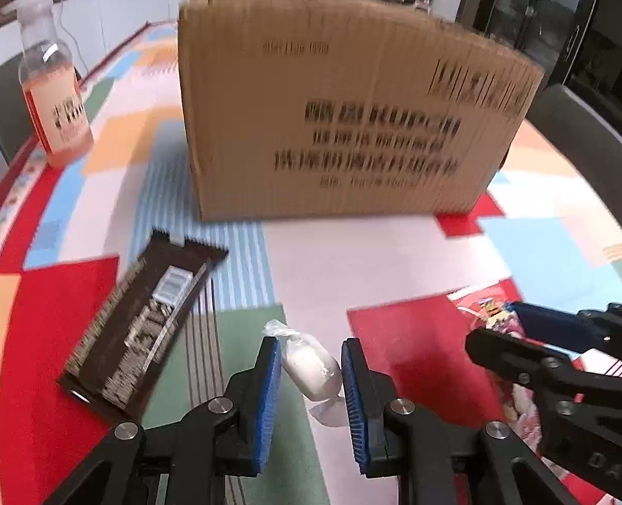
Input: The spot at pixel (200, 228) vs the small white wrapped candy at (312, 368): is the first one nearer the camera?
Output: Nope
